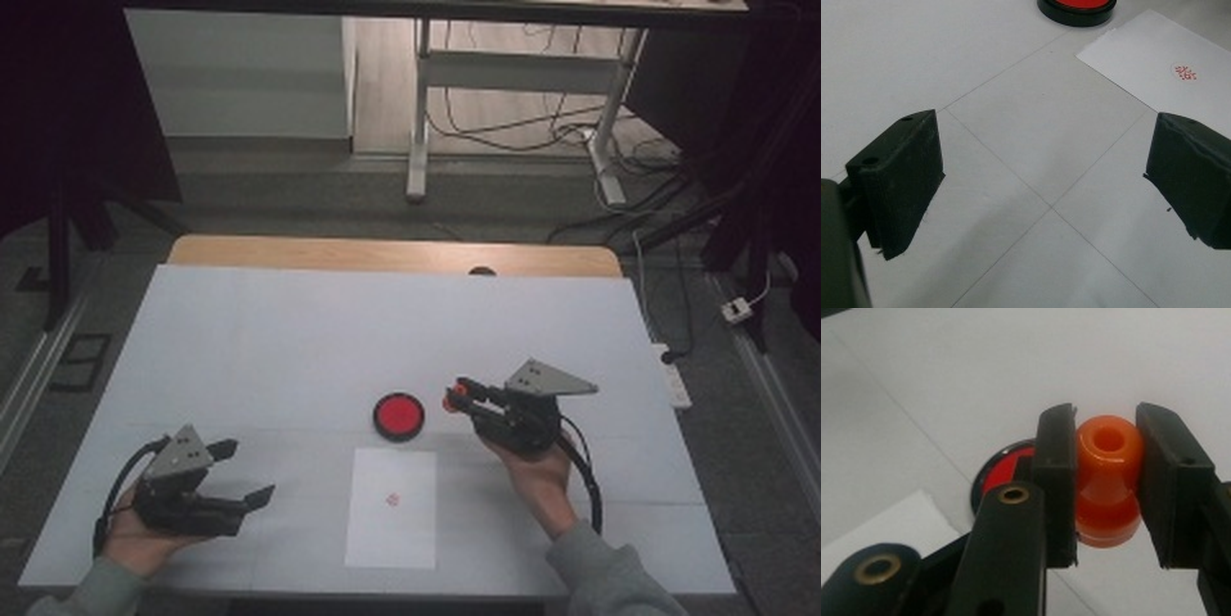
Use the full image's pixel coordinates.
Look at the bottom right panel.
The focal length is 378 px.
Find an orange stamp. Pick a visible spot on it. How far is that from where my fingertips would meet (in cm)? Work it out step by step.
Where the fingertips would meet: at (1102, 436), depth: about 11.2 cm
Orange stamp: at (1105, 481), depth: about 9.2 cm
Forward = object depth - fingertip depth = 9.2 - 11.2 = -2.0 cm
Right of the fingertips: about -0.1 cm
Down from the fingertips: about 1.0 cm
Straight-line distance = sqrt(forward^2 + right^2 + down^2) = sqrt((-2.0)^2 + (-0.1)^2 + 1.0^2) = 2.2 cm
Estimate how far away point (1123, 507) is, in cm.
9.6
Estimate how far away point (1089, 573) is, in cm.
17.2
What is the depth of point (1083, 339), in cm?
34.0
